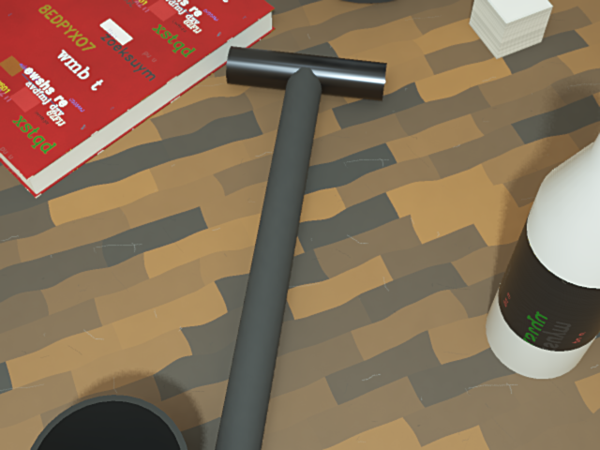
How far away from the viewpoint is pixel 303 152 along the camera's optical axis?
583 millimetres

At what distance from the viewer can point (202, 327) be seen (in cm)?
54.2

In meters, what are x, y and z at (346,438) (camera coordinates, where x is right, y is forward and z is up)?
(0.026, 0.506, -0.121)

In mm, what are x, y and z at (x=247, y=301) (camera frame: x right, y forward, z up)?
(-31, 528, -45)

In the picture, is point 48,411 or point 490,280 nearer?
point 48,411

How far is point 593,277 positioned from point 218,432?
214mm

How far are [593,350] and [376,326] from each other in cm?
13.0

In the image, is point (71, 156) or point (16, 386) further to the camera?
point (71, 156)

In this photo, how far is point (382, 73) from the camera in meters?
0.613

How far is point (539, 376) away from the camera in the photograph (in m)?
0.522

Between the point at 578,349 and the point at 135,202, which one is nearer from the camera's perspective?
the point at 578,349

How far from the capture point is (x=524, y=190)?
0.594 meters

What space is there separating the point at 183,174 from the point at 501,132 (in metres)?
0.220

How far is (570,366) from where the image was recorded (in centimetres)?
51.8

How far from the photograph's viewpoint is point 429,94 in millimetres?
637

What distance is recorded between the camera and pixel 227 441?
48.1 cm

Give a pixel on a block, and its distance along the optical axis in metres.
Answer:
[510, 23], 0.625 metres

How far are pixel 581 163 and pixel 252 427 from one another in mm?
222
